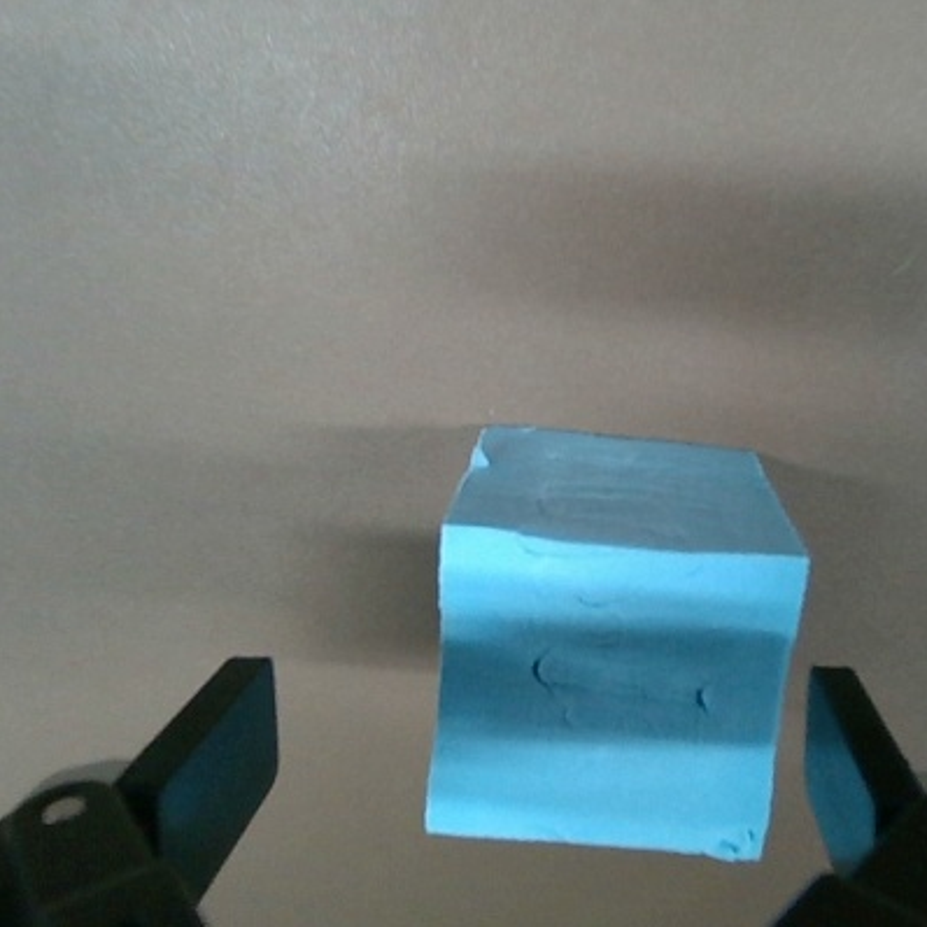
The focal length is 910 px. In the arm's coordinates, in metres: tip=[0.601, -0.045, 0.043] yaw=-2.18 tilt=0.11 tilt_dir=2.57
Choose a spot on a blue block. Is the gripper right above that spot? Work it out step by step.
Blue block: pixel (616, 662)
Going straight down, the gripper lands at: (542, 719)
Gap right in the image ≈ 0.014 m
Gap up in the image ≈ 0.016 m
Image right, in the arm's axes = (cos(yaw), sin(yaw)) = (cos(-2.18), sin(-2.18)) = (-0.572, -0.820)
Image up, in the arm's axes = (-sin(yaw), cos(yaw)) = (0.820, -0.572)
Move = gap right · image right + gap up · image up = 0.014 · (-0.572, -0.820) + 0.016 · (0.820, -0.572) = (0.005, -0.021) m
New position = tip + move = (0.601, -0.045) + (0.005, -0.021) = (0.606, -0.066) m
Length of the move = √(0.005² + (-0.021)²) = 0.022 m
Lined up (within 0.02 m)? 0.022 ≥ 0.02, so no
